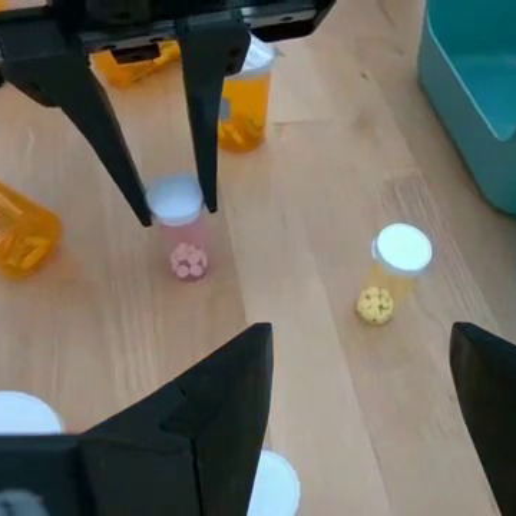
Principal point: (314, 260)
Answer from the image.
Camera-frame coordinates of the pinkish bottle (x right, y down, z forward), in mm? -64, -31, 213
